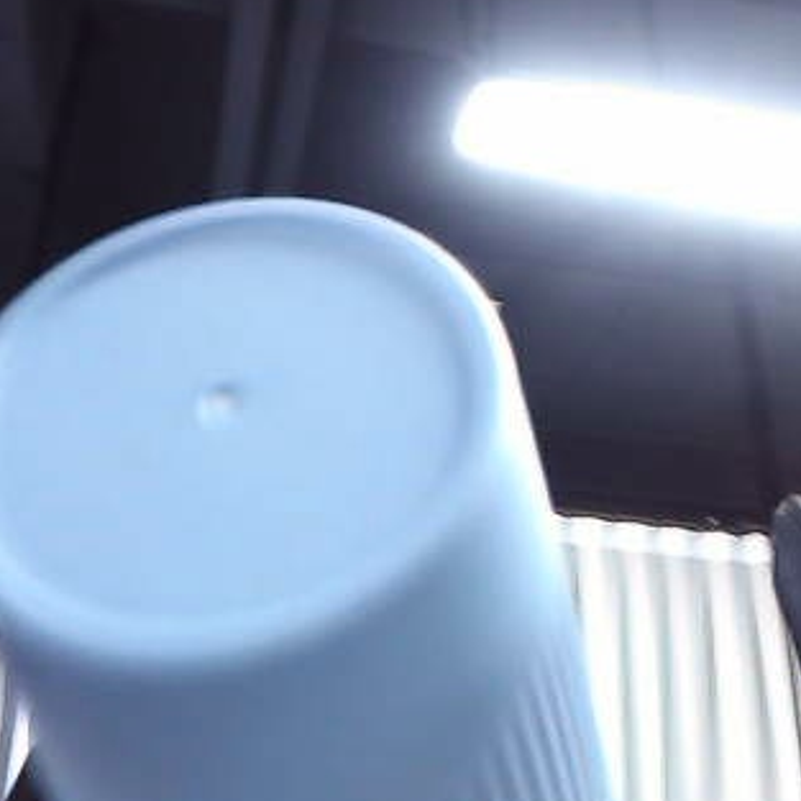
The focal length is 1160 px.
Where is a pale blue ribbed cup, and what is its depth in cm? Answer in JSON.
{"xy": [267, 536], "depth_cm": 9.3}
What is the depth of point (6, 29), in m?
2.624
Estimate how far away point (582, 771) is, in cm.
11.3
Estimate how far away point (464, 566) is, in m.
0.094
